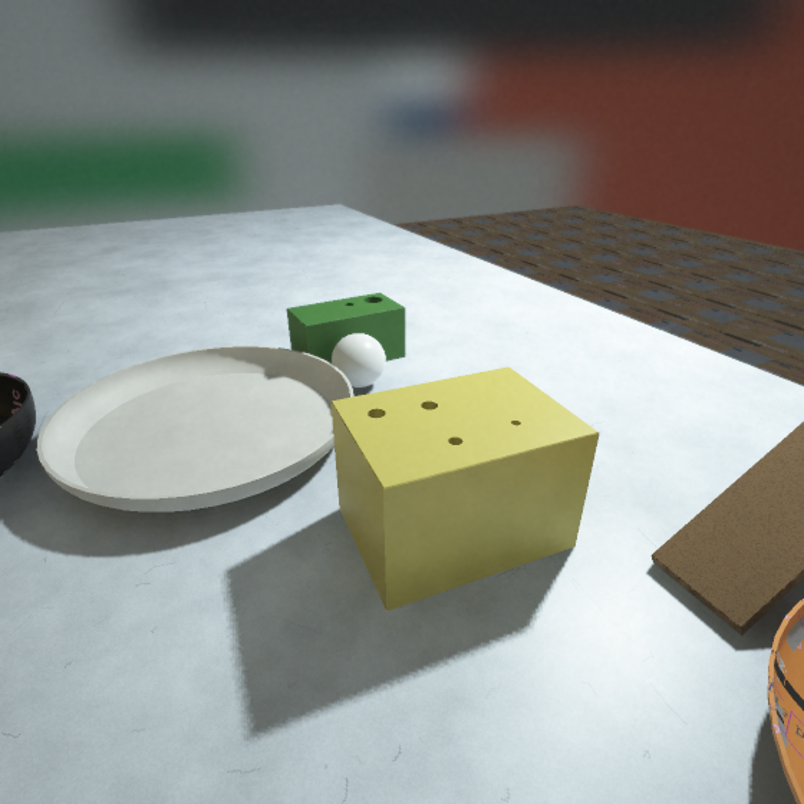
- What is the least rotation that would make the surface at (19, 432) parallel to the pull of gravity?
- Around 9 deg.
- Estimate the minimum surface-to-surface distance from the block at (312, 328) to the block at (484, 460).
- Around 16 cm.
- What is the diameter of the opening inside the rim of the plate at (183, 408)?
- Around 19 cm.
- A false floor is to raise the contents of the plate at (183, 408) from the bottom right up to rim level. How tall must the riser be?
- Around 2 cm.
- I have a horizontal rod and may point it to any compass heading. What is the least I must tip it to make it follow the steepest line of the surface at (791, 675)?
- Around 40 deg.
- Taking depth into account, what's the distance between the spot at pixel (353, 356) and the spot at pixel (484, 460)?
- Around 20 cm.
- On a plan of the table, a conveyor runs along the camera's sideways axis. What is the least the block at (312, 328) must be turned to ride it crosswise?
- Around 61 deg.
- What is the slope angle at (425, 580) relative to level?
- Around 90 deg.
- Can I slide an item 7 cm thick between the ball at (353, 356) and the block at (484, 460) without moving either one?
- Yes.
